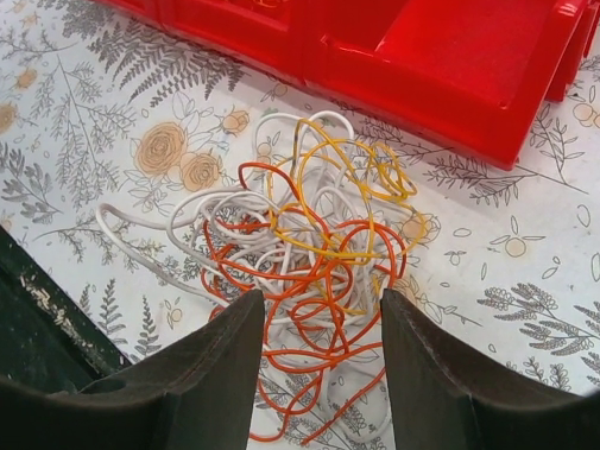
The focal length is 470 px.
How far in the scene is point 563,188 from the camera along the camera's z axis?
0.705 feet

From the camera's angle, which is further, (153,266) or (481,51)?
(153,266)

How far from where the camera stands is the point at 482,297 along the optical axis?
0.697 ft

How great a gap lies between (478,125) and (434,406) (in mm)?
157

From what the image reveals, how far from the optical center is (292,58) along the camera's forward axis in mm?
253

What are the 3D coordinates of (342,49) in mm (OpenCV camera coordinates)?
(21, -87, 233)

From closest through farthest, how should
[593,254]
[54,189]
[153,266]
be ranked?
1. [593,254]
2. [153,266]
3. [54,189]

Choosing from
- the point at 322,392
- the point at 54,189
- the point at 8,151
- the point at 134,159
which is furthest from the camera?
the point at 8,151

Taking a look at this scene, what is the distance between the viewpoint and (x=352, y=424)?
0.708ft

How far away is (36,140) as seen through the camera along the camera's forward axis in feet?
1.226

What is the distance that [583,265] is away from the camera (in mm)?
201

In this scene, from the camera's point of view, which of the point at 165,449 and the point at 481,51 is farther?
the point at 481,51

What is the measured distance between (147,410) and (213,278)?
218 millimetres

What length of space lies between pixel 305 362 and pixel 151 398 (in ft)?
0.585

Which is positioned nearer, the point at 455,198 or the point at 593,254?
the point at 593,254

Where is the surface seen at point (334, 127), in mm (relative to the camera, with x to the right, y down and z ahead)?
(20, -57, 274)

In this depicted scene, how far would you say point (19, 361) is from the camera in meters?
0.313

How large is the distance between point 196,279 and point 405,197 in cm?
12.9

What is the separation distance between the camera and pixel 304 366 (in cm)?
23.4

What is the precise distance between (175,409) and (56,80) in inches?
15.63

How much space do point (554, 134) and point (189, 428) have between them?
22.3 cm

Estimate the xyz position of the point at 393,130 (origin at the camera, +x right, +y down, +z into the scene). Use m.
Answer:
(0.052, -0.053, 0.259)

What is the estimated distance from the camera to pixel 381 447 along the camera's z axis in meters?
0.208
